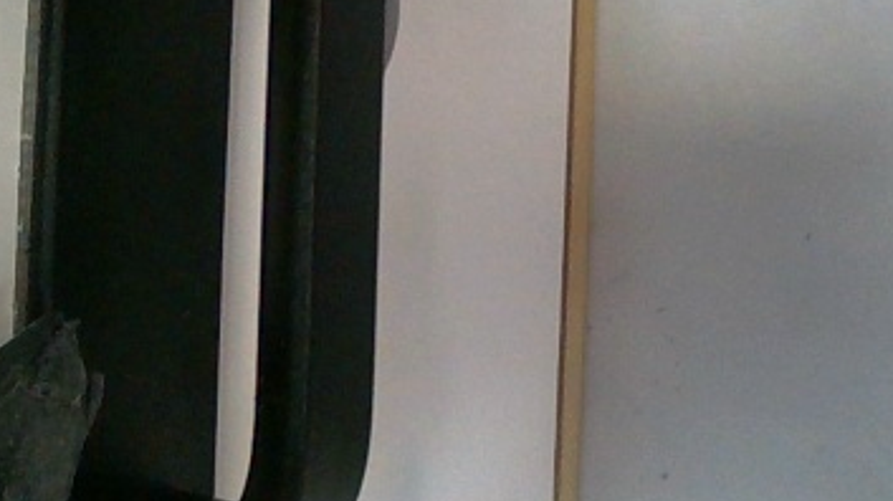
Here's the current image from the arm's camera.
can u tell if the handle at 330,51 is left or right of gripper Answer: Left.
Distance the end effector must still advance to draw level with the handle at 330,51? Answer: 1.5cm.
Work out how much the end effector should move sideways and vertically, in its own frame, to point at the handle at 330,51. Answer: 1.5cm to the left, then 2.9cm up.
